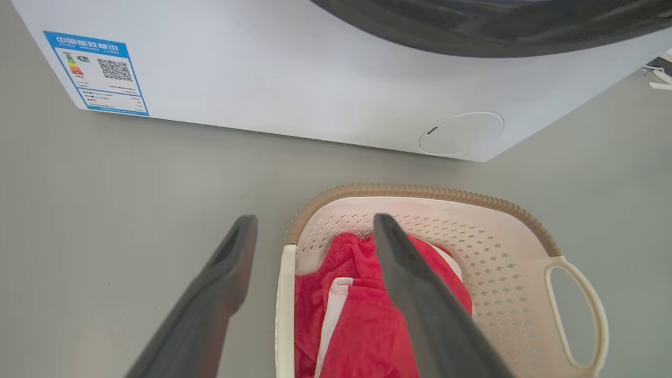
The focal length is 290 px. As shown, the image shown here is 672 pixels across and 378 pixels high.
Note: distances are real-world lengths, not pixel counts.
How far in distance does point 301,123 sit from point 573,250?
0.486 metres

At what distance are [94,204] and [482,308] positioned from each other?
0.443 meters

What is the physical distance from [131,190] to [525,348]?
440 mm

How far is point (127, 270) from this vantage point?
0.960 feet

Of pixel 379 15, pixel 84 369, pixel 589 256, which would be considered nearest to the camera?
pixel 379 15

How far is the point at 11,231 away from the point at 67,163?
0.267 ft

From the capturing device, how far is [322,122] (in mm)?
321

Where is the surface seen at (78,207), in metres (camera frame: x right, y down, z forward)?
(-0.265, 0.019, 0.277)

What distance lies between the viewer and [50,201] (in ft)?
0.874

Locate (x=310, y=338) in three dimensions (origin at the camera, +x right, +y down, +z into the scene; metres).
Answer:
(-0.027, 0.148, 0.292)

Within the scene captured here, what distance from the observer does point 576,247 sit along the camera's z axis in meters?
0.491

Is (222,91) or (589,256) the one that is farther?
(589,256)

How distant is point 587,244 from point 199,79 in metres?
0.627

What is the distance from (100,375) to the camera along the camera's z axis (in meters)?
0.251

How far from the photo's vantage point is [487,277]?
0.342 m

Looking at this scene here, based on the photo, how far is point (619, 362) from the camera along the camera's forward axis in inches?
17.38

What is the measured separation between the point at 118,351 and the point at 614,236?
753 mm

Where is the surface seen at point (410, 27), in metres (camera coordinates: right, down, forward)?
(0.048, -0.106, 0.190)

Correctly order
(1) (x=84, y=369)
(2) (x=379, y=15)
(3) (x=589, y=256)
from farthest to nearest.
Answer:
(3) (x=589, y=256) → (1) (x=84, y=369) → (2) (x=379, y=15)

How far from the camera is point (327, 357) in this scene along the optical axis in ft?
0.923

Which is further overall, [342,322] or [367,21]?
[342,322]

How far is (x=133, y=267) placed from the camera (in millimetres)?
294

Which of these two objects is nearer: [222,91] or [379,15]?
[379,15]
